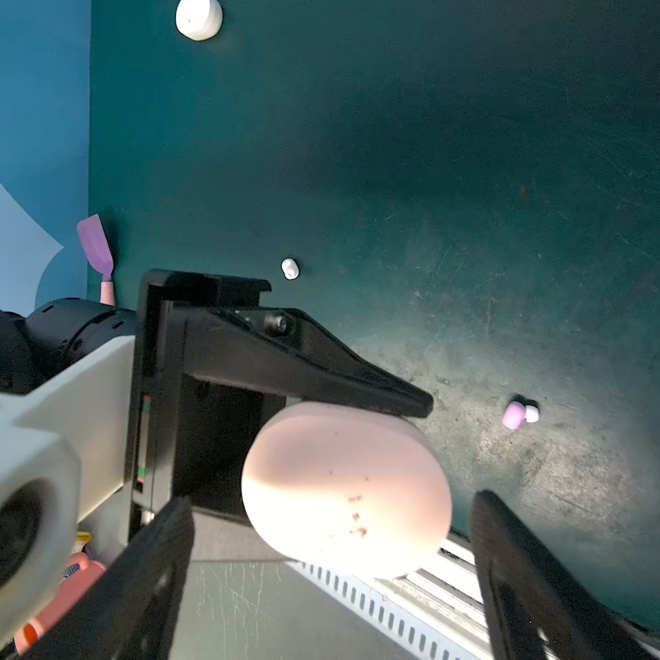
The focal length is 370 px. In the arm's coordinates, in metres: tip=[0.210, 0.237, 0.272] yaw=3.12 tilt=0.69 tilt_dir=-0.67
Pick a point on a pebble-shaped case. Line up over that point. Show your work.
Pebble-shaped case: at (345, 485)
Where the gripper would land: (328, 499)
Gap right in the picture ~ 0.004 m
Gap up in the picture ~ 0.003 m
Picture right, in the arm's axes = (cos(yaw), sin(yaw)) = (cos(3.12), sin(3.12)) = (-1.000, 0.022)
Picture up, in the arm's axes = (-sin(yaw), cos(yaw)) = (-0.022, -1.000)
Move = gap right * picture right + gap up * picture up = 0.004 * (-1.000, 0.022) + 0.003 * (-0.022, -1.000) = (-0.004, -0.003) m
New position = tip + move = (0.210, 0.237) + (-0.004, -0.003) = (0.206, 0.234) m
Length of the move = sqrt((-0.004)**2 + (-0.003)**2) = 0.005 m
Lined up already (within 0.02 m)? 0.005 < 0.02, so yes
